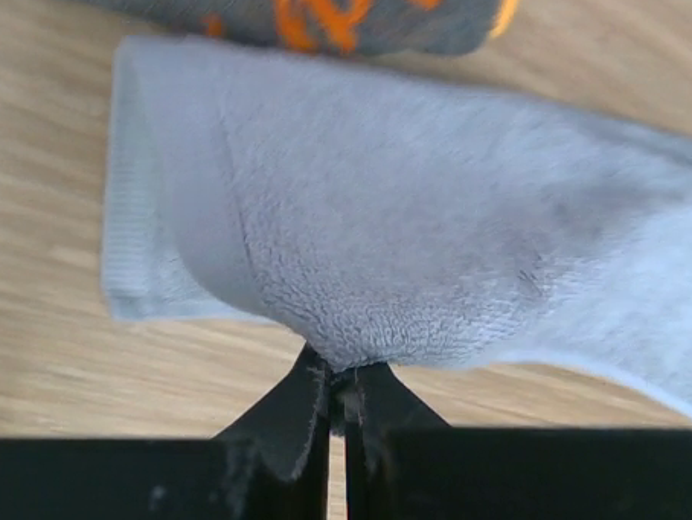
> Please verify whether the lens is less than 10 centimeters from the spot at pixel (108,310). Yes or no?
no
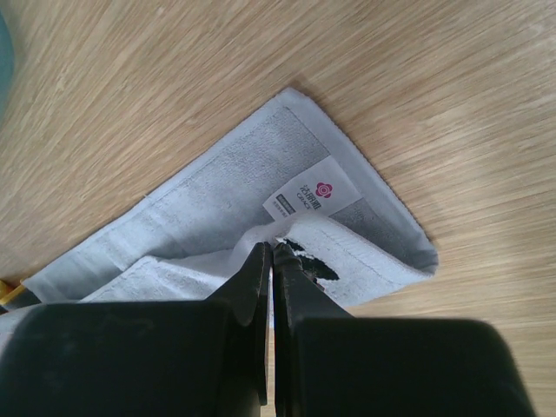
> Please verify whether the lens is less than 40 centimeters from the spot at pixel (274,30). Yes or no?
yes
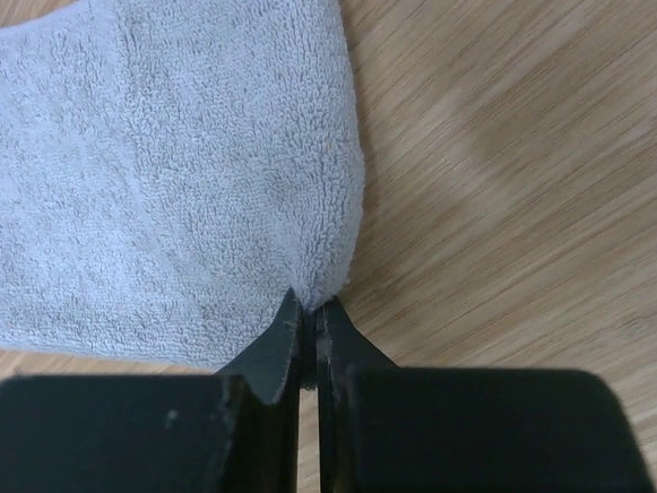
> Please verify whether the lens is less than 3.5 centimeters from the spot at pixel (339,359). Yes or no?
no
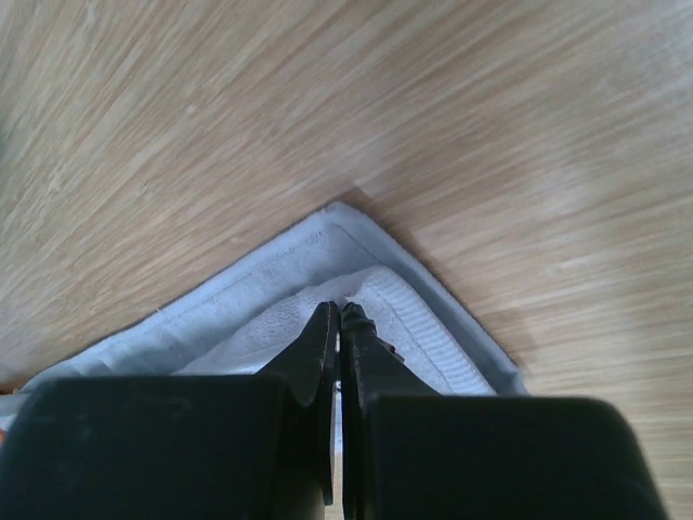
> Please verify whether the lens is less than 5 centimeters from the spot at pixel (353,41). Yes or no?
no
